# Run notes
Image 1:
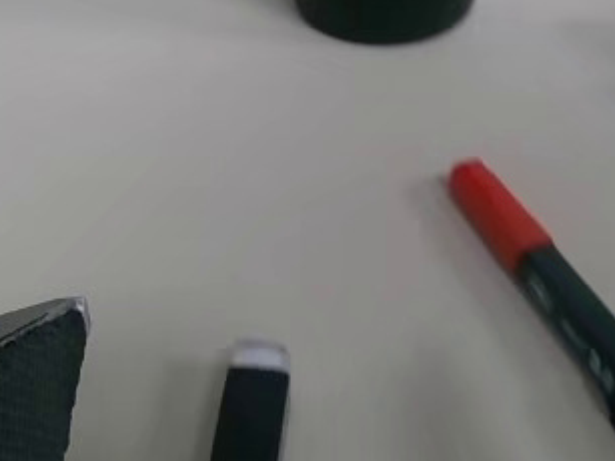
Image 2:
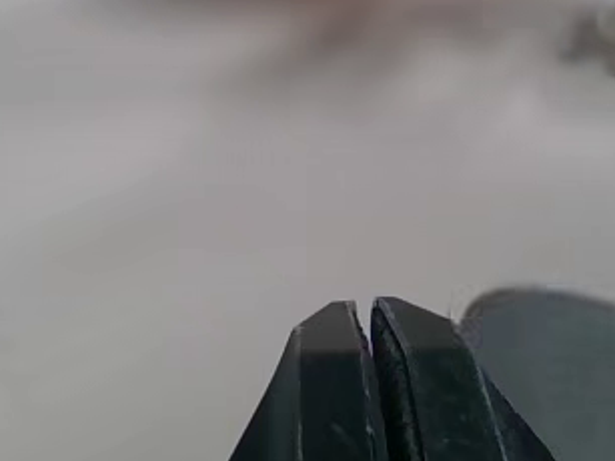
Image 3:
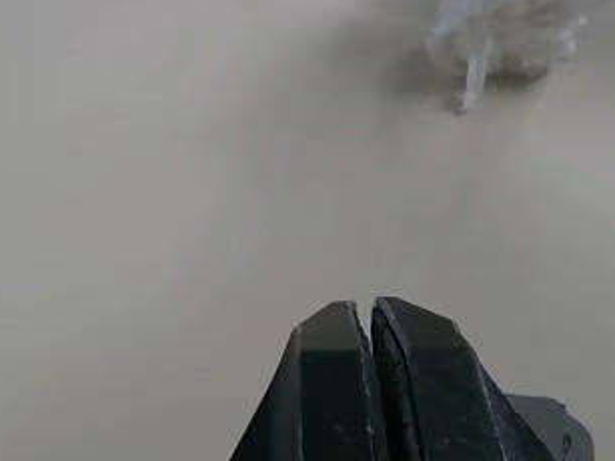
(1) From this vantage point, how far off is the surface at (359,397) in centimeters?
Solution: 7 centimeters
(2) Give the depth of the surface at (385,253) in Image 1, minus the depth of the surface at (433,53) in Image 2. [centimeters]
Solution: -17 centimeters
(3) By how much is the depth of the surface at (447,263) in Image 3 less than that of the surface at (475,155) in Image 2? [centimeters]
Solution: 5 centimeters
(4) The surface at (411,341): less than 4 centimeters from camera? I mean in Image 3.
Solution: No
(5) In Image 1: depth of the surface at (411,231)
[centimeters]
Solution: 19 centimeters
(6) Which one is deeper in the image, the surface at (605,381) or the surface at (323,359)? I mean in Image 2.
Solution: The surface at (605,381)
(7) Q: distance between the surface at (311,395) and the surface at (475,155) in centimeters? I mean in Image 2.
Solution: 23 centimeters
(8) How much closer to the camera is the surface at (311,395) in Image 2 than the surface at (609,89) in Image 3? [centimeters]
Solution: 24 centimeters
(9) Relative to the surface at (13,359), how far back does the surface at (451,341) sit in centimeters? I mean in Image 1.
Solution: 9 centimeters
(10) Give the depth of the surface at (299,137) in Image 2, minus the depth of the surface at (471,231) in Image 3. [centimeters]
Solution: 7 centimeters
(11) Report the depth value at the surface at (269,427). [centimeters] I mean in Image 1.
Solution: 15 centimeters
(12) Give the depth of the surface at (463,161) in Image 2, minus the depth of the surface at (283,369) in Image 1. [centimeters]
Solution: 13 centimeters
